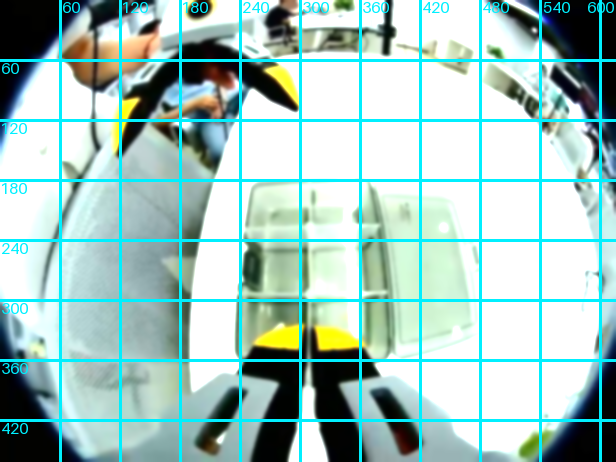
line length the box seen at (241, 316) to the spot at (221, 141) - 81 cm
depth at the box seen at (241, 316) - 14 cm
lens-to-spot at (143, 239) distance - 18 cm
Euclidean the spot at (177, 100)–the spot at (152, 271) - 97 cm
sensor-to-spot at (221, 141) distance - 73 cm
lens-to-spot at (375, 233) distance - 17 cm
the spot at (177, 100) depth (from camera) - 68 cm
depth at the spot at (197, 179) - 25 cm
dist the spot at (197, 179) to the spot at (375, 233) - 24 cm
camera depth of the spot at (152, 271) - 19 cm
